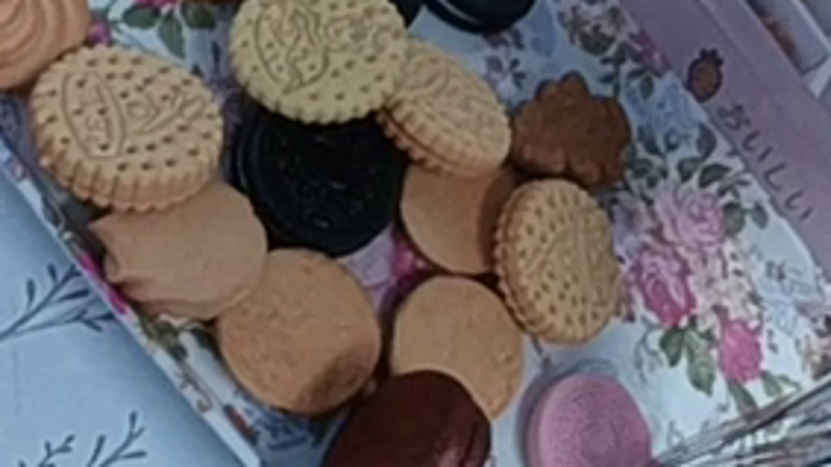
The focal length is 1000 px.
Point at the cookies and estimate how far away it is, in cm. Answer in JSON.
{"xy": [318, 42], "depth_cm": 25.9}
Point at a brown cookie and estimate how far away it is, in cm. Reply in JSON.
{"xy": [403, 456], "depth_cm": 21.8}
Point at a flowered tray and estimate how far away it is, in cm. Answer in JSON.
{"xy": [694, 233], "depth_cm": 34.3}
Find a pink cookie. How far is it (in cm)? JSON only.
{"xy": [588, 444], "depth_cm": 28.6}
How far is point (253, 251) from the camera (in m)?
0.234
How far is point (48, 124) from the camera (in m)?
0.218
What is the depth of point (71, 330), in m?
0.227
